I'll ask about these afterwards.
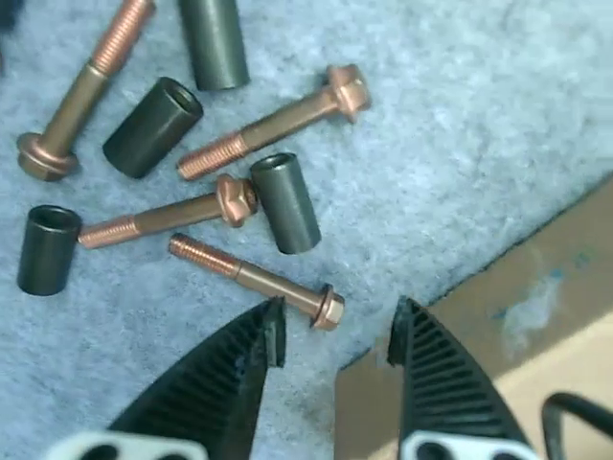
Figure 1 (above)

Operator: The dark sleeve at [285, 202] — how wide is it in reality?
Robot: 1.7 cm.
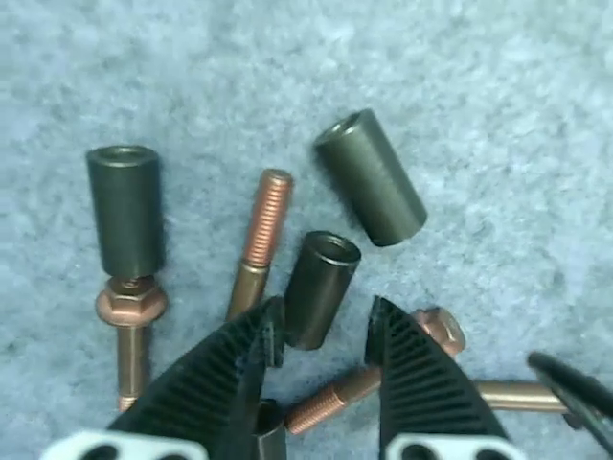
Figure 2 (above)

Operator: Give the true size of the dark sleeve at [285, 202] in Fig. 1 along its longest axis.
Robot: 3.7 cm.
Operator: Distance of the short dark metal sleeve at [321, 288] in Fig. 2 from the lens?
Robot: 12.5 cm.
